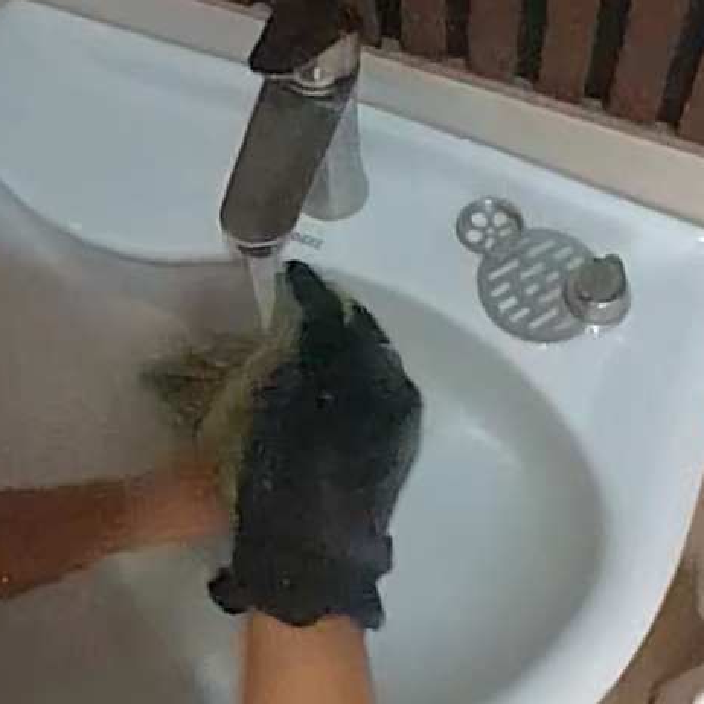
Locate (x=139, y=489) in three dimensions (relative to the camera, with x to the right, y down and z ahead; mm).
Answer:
(-114, 75, 563)

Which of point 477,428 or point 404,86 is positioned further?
point 477,428

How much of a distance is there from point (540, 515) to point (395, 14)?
0.32 meters

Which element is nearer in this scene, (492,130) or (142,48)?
(492,130)

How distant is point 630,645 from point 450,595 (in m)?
0.18

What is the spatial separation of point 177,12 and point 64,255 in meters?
0.16

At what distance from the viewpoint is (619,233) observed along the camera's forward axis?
551 millimetres

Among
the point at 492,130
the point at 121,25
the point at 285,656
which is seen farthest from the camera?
the point at 121,25

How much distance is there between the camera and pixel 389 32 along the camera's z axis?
52.6 cm

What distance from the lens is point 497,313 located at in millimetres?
549

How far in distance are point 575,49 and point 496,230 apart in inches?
4.71

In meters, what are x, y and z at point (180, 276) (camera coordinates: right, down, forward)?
(-0.103, -0.048, 0.619)

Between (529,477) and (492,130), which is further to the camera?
(529,477)

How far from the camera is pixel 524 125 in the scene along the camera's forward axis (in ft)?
1.77

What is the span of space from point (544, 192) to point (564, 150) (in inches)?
1.24

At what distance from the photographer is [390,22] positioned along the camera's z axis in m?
0.52

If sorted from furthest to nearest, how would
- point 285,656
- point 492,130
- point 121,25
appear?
point 121,25 > point 492,130 > point 285,656

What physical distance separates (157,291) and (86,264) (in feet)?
0.15

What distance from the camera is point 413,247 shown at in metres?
0.57

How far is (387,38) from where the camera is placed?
0.53 metres

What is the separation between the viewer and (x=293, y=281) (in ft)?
1.23

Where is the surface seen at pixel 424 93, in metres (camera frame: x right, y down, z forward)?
(0.042, -0.149, 0.553)

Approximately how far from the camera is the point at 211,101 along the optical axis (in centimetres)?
61.4
